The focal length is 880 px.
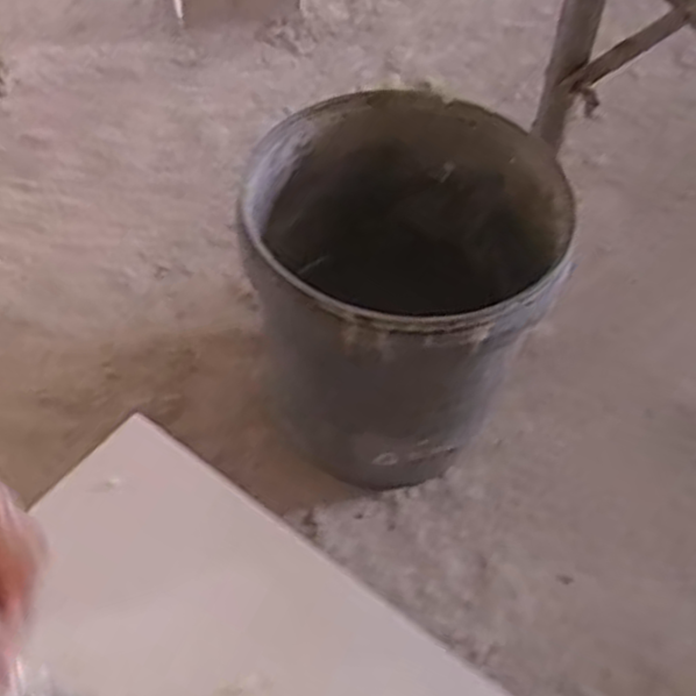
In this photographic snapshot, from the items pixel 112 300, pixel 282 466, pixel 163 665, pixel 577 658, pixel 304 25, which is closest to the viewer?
pixel 163 665

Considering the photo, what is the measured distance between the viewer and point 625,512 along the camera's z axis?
3.321ft

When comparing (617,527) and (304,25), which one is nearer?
(617,527)

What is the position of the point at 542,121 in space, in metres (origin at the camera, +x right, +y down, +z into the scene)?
(0.231, -0.269, 1.043)

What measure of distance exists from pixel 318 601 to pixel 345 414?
1.059 ft

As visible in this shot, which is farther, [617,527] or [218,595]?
[617,527]

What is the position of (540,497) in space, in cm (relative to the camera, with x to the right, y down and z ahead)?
(22.0, 17.1, 102.1)

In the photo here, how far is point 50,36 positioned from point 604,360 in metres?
1.142

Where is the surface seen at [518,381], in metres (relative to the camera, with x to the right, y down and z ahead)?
(0.216, 0.042, 1.127)

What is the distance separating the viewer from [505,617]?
0.937 metres

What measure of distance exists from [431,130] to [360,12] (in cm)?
79.7

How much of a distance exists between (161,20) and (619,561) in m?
1.187

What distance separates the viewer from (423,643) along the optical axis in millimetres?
539

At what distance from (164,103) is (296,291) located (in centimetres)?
81.4

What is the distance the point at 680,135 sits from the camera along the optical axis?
1.447m

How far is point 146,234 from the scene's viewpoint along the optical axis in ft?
4.021

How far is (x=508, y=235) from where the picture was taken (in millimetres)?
992

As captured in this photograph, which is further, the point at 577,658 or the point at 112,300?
the point at 112,300

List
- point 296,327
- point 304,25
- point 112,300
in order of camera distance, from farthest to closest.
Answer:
1. point 304,25
2. point 112,300
3. point 296,327

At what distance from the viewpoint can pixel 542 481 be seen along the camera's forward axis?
3.397 feet

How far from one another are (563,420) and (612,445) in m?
0.063

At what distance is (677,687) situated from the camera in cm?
90.7

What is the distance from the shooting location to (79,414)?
1037 mm
